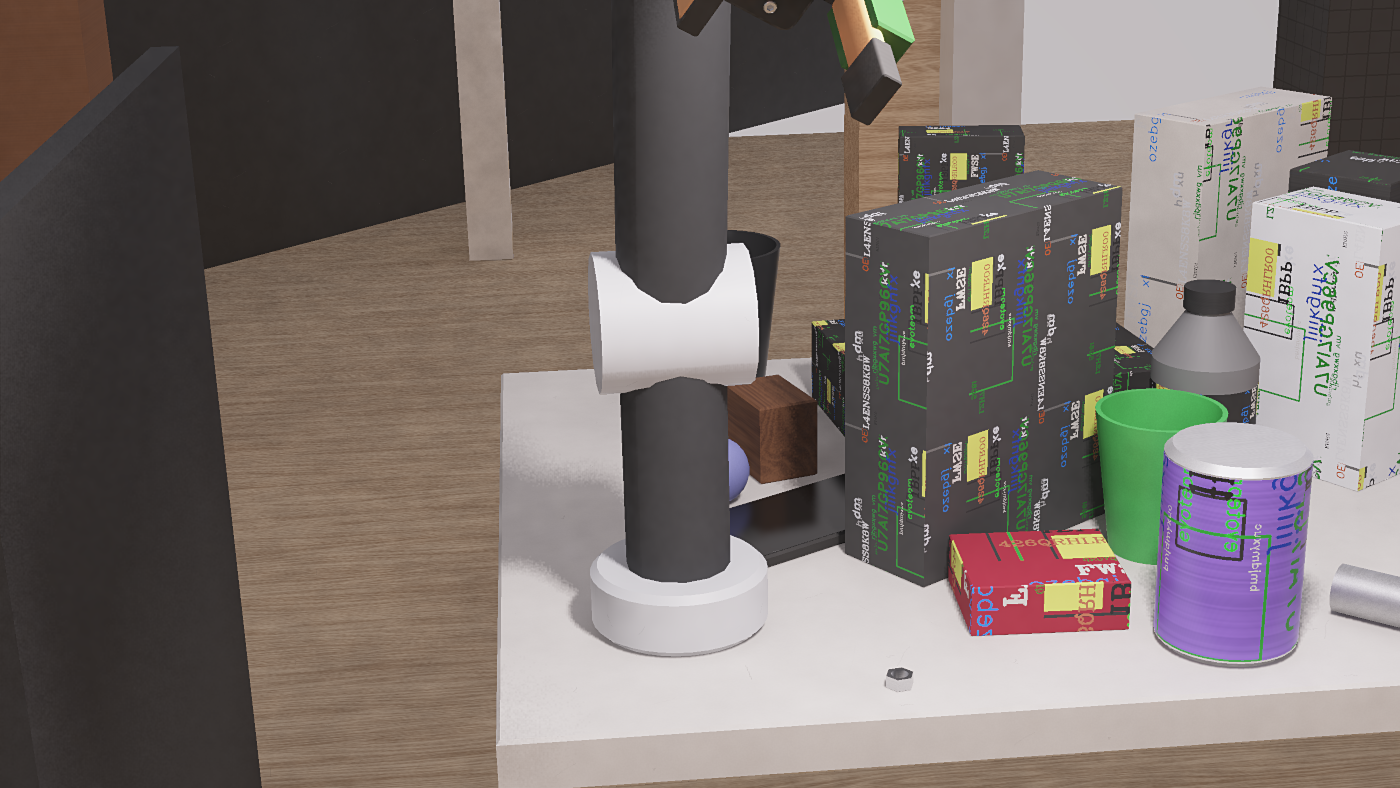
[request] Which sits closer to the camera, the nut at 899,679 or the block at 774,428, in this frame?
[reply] The nut
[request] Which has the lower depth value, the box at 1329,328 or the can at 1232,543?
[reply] The can
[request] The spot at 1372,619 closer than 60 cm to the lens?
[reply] Nope
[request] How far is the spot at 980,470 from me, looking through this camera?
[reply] 110.1 cm
